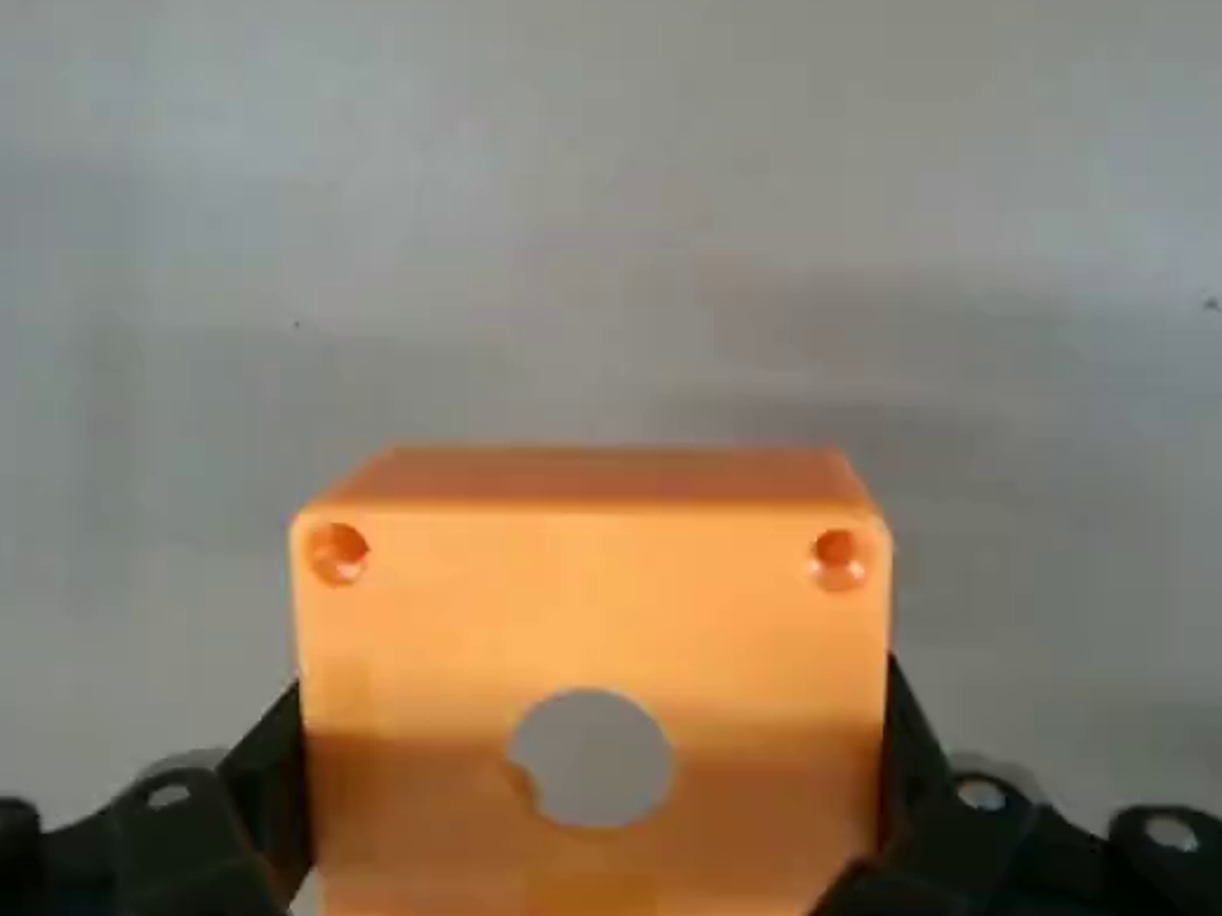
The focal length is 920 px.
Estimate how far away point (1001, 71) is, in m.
0.287
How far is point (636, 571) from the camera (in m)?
0.113
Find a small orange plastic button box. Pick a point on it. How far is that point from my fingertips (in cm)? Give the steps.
Where the fingertips would meet: at (612, 672), depth ~ 15.6 cm
Small orange plastic button box: at (481, 585), depth ~ 11.4 cm
Forward = object depth - fingertip depth = 11.4 - 15.6 = -4.2 cm
Right of the fingertips ~ -1.4 cm
Down from the fingertips ~ -2.4 cm
Distance = sqrt(forward**2 + right**2 + down**2) = sqrt((-4.2)**2 + (-1.4)**2 + (-2.4)**2) = 5.0 cm
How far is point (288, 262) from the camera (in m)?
0.298
